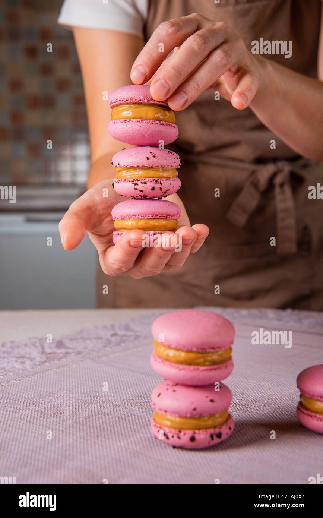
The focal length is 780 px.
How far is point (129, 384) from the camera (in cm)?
53.7
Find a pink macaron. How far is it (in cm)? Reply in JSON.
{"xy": [191, 415], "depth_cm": 45.6}
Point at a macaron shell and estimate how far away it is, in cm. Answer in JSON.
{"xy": [193, 435], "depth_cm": 45.0}
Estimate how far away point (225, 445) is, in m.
0.457
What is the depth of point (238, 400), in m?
0.513
